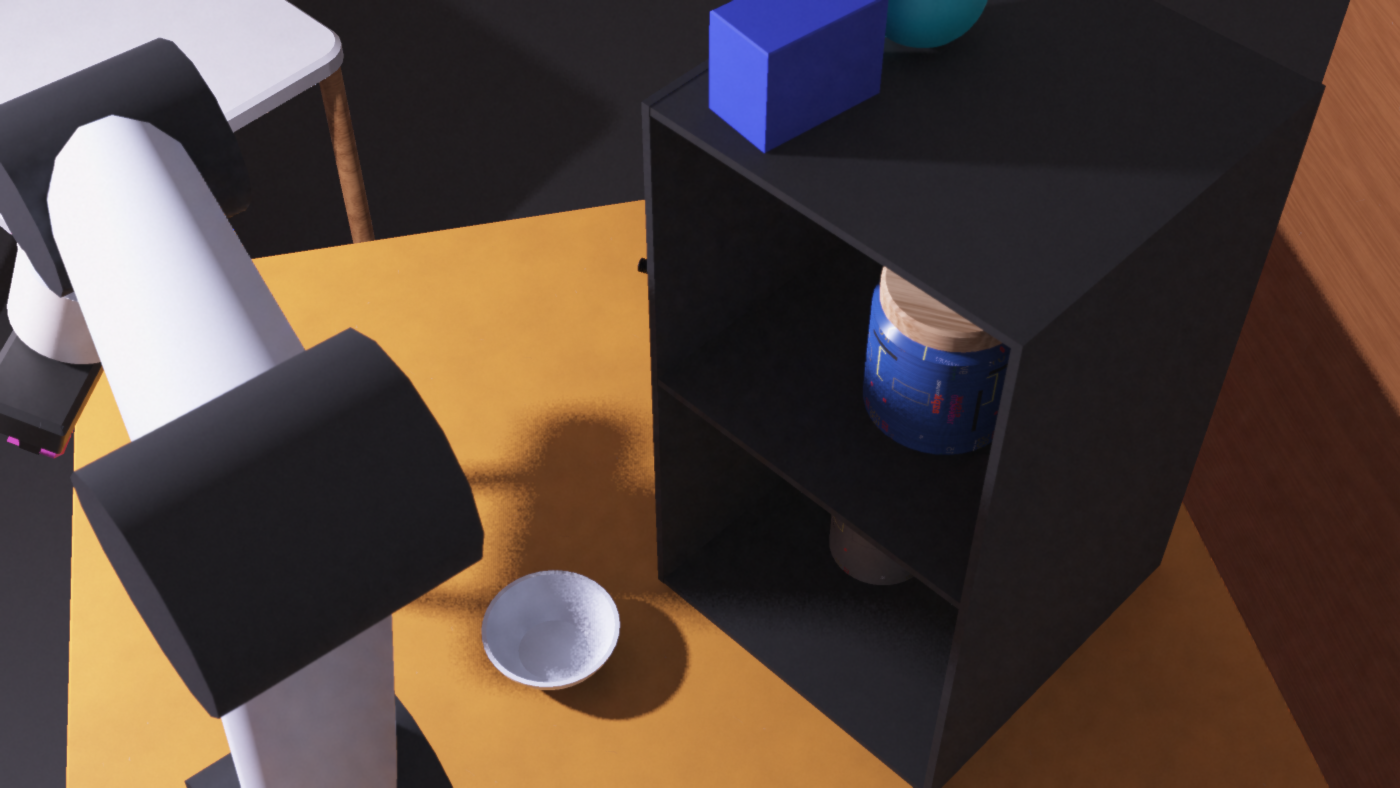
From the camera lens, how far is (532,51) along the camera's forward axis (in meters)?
2.705

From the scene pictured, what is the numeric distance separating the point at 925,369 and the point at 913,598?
0.920 feet

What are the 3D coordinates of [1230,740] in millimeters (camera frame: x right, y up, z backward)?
(335, -218, -1077)

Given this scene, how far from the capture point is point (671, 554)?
44.91 inches

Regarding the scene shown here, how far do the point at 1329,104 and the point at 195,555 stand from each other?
1.209m

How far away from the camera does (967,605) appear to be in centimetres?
89.0

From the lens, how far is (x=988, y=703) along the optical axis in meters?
1.028

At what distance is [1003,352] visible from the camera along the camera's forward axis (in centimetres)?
90.3

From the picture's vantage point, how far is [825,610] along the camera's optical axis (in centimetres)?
113.6

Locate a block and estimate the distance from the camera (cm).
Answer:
(793, 63), 79.4 cm

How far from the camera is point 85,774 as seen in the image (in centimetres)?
106.3

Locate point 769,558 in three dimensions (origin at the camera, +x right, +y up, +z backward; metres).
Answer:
(0.047, -0.112, -1.163)

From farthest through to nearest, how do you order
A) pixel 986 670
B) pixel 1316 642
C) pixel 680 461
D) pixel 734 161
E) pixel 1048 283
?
pixel 1316 642, pixel 680 461, pixel 986 670, pixel 734 161, pixel 1048 283

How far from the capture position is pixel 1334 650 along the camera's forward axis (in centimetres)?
164.6

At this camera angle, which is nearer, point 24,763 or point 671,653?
point 671,653

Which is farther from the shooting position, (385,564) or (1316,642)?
(1316,642)

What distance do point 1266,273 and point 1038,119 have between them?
901mm

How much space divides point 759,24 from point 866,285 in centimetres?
28.7
